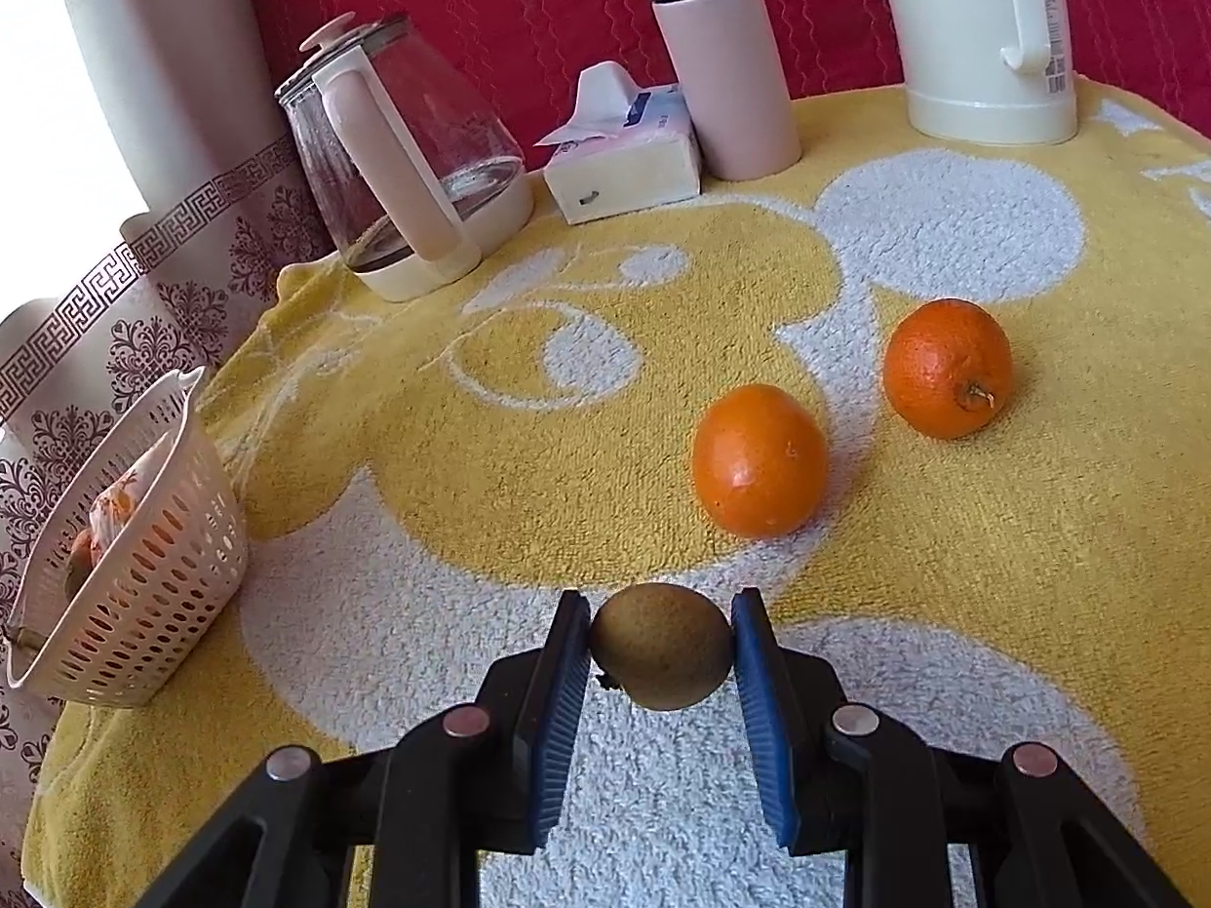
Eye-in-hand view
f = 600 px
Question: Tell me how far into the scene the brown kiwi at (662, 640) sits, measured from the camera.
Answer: 0.111 m

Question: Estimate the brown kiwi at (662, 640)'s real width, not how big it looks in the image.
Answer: 0.028 m

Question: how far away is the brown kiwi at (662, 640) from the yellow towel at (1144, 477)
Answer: 0.142 m

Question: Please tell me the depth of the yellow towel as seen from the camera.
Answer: 0.130 m

